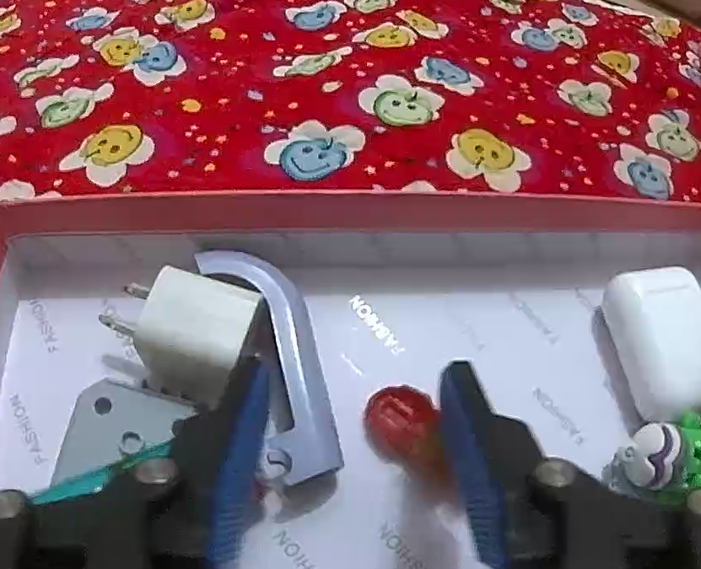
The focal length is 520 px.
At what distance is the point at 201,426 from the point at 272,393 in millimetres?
35

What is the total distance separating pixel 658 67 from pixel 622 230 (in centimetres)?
26.3

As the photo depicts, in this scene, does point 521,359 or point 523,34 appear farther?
point 523,34

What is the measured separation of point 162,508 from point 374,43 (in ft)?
0.83

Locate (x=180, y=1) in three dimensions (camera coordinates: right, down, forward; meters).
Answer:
(-0.113, -0.185, 0.292)

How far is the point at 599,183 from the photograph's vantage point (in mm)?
209

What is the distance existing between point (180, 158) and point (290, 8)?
163mm

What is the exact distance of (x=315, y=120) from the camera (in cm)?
21.2

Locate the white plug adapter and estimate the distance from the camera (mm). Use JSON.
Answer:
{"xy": [196, 330], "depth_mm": 124}

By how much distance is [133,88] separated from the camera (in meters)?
0.22

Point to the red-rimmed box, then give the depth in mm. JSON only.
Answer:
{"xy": [372, 204], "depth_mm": 148}

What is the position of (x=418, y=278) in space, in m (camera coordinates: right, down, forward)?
(0.022, -0.002, 0.167)

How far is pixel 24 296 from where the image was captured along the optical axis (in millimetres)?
147

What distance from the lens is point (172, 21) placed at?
0.893ft

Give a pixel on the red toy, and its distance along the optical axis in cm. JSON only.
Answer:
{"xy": [401, 423], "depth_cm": 13.6}

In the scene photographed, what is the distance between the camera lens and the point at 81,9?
287 mm

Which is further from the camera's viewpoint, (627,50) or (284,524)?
(627,50)

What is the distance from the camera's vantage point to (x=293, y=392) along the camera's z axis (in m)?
0.13

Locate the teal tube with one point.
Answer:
(93, 478)

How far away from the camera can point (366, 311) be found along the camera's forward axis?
160 mm

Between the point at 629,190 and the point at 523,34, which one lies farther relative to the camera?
the point at 523,34
